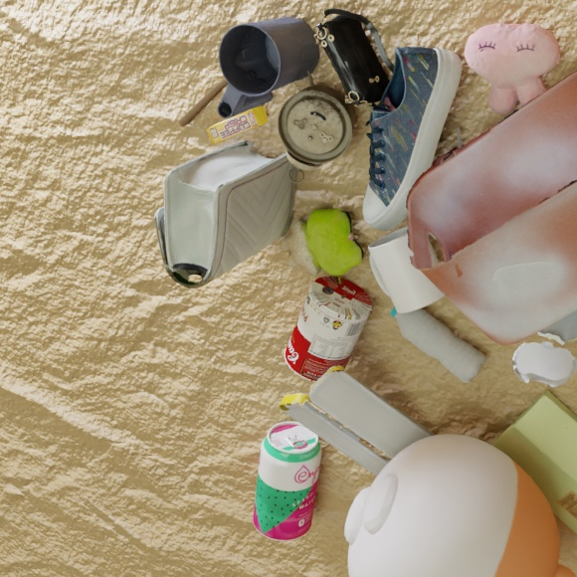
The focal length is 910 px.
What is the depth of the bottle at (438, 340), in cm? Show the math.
Endpoints: (393, 308), (479, 372)
Physical span ≈ 13.9 cm
Span in pixels = √((479 - 393)² + (372 - 308)²) = 107 px
Depth = focal length · physical span / span in pixels = 910 · 13.9 / 107 = 118.2 cm
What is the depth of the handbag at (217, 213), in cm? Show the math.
Endpoints: (221, 147), (220, 276)
Physical span ≈ 16.2 cm
Span in pixels = √((221 - 220)² + (276 - 147)²) = 129 px
Depth = focal length · physical span / span in pixels = 910 · 16.2 / 129 = 114.3 cm
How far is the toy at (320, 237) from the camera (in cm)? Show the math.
Endpoints: (287, 246), (360, 246)
Physical span ≈ 9.6 cm
Span in pixels = 360 - 287 = 73 px
Depth = focal length · physical span / span in pixels = 910 · 9.6 / 73 = 119.7 cm
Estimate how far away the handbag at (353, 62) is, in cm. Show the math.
Endpoints: (331, 8), (379, 103)
Physical span ≈ 12.5 cm
Span in pixels = √((379 - 331)² + (103 - 8)²) = 106 px
Depth = focal length · physical span / span in pixels = 910 · 12.5 / 106 = 107.3 cm
